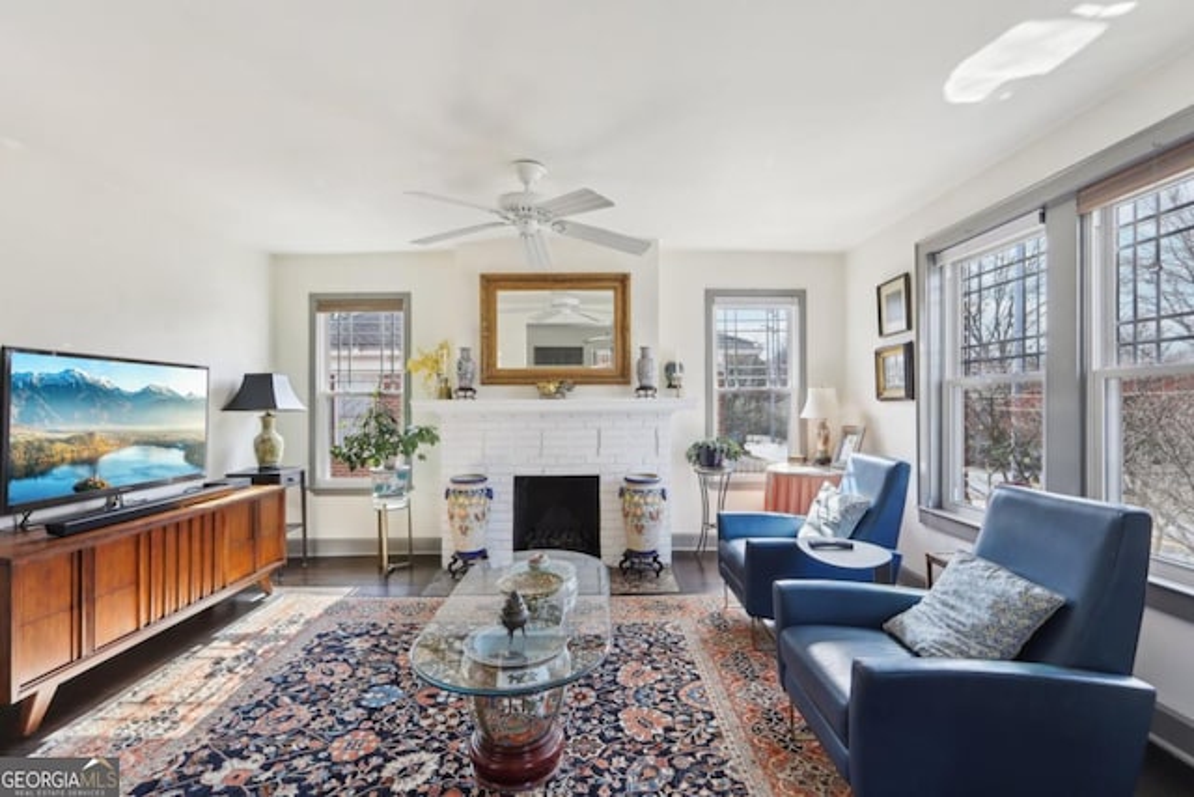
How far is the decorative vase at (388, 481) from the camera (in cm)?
389.8
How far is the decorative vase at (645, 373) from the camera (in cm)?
402.3
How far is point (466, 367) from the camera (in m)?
4.039
